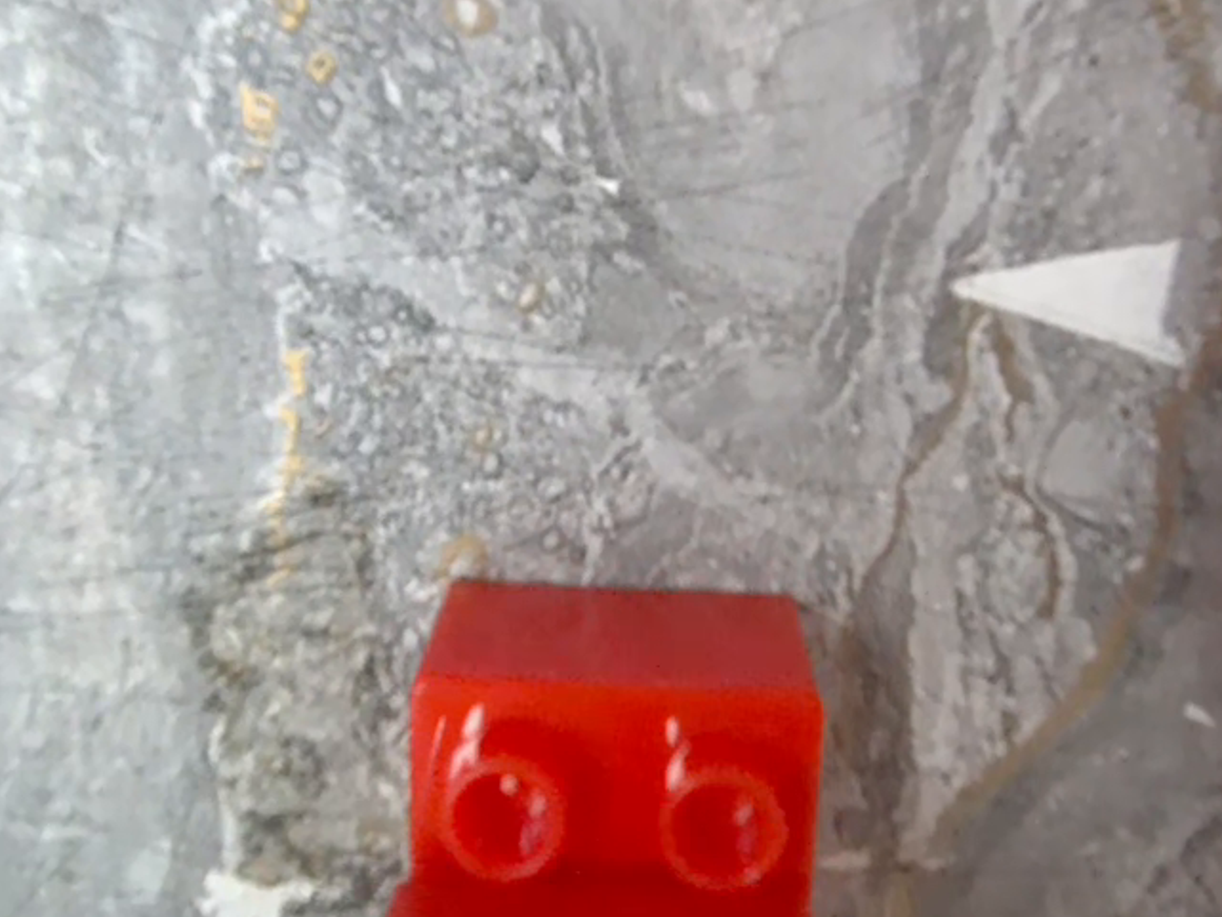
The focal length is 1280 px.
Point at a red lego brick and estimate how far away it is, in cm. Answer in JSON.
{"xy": [618, 719], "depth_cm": 9.0}
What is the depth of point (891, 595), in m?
0.115
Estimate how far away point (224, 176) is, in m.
0.110
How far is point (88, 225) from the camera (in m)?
0.111
